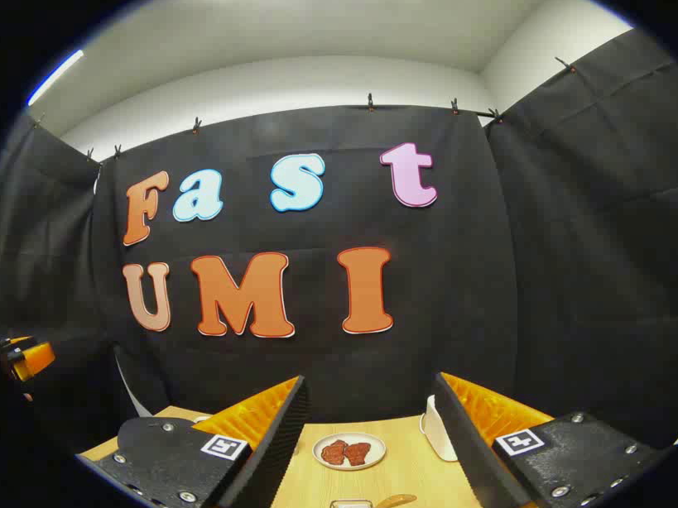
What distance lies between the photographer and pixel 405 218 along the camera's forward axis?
860mm

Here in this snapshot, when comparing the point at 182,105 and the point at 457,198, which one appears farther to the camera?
the point at 182,105

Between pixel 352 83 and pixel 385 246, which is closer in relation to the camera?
pixel 385 246

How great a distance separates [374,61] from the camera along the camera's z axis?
3.528ft

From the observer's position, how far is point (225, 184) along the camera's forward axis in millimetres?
880

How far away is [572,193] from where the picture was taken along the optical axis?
0.614 metres

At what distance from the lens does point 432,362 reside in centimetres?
80.0

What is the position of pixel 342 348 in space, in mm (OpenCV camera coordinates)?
(6, 349, 811)

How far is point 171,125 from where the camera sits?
1.006m

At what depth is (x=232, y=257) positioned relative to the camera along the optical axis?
83.7cm

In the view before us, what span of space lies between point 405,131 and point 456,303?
29.81 inches

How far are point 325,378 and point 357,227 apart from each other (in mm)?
582

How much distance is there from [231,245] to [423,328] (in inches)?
28.22

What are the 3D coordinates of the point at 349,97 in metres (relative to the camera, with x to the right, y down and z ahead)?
(0.029, -0.853, 1.061)

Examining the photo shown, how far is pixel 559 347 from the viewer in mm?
602

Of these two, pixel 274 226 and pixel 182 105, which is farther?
pixel 182 105

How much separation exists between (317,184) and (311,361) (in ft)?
2.203
